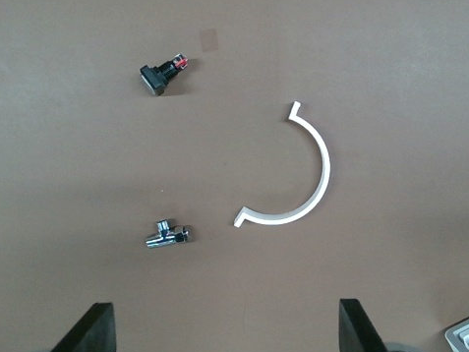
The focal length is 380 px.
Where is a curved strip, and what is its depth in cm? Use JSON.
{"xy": [246, 214], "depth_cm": 53.3}
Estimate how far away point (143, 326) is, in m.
0.58
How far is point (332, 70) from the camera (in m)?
0.53
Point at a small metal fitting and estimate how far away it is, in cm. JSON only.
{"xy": [167, 235], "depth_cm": 54.7}
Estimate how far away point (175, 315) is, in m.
0.58
